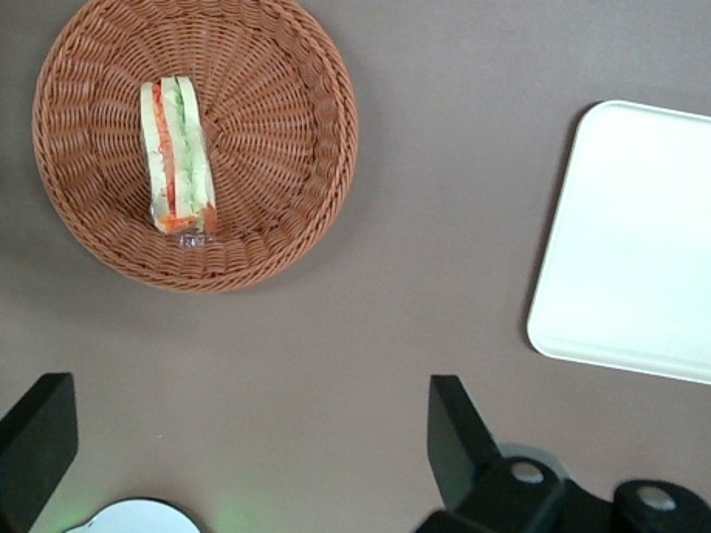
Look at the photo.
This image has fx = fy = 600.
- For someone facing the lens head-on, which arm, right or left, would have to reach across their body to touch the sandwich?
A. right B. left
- B
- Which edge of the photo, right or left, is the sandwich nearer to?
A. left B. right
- A
